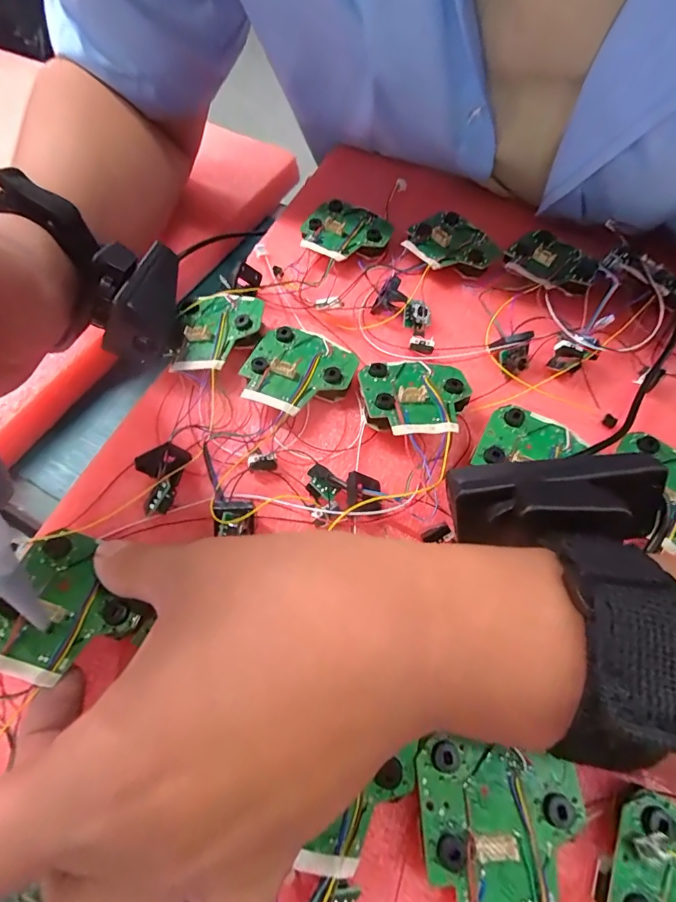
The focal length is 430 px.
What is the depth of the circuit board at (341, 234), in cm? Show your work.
Edge pixels: (307, 217), (384, 249)
Physical span ≈ 5.3 cm
Span in pixels = √((384 − 307)² + (249 − 217)²) = 83 px
Depth = focal length × physical span ÷ span in pixels = 430 × 5.3 ÷ 83 = 27.5 cm
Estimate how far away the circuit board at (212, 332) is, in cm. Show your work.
Edge pixels: (170, 368), (263, 301)
Physical span ≈ 6.2 cm
Span in pixels = √((263 − 170)² + (368 − 301)²) = 115 px
Depth = focal length × physical span ÷ span in pixels = 430 × 6.2 ÷ 115 = 23.2 cm
